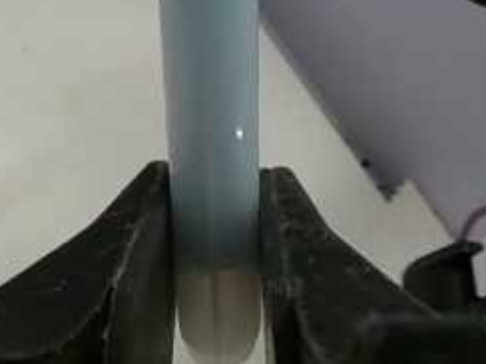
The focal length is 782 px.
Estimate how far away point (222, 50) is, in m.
0.11
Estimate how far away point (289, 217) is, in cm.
11.2
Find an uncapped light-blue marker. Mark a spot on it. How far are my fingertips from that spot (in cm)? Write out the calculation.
Where the fingertips would meet: at (219, 180), depth ≈ 14.9 cm
Uncapped light-blue marker: at (210, 4), depth ≈ 11.0 cm
Forward = object depth - fingertip depth = 11.0 - 14.9 = -3.9 cm
Right of the fingertips ≈ 0.0 cm
Down from the fingertips ≈ -2.9 cm
Total distance = √(forward² + right² + down²) = √((-3.9)² + 0.0² + (-2.9)²) = 4.9 cm
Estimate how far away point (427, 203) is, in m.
0.83
